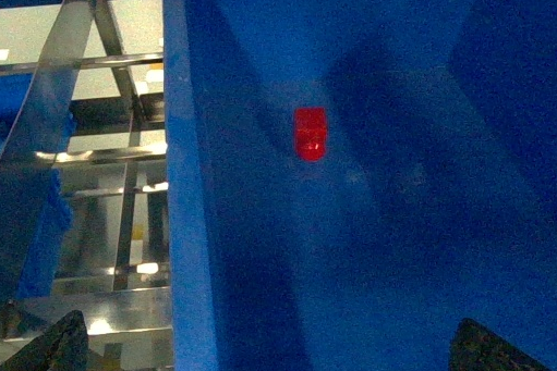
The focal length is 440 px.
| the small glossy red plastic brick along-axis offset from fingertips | 15.0 inches |
